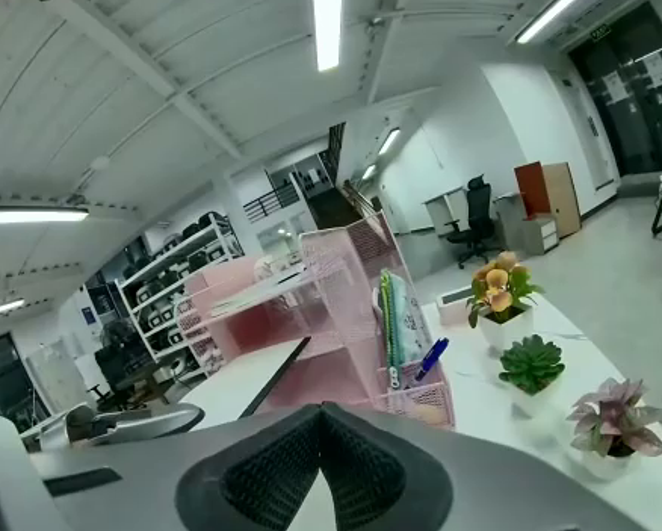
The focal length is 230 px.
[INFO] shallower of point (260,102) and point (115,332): Point (260,102).
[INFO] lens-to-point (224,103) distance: 2.11 metres.
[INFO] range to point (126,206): 2.79 metres.
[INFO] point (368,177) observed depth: 5.09 metres.
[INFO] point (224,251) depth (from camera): 2.87 metres.
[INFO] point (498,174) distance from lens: 2.70 metres.
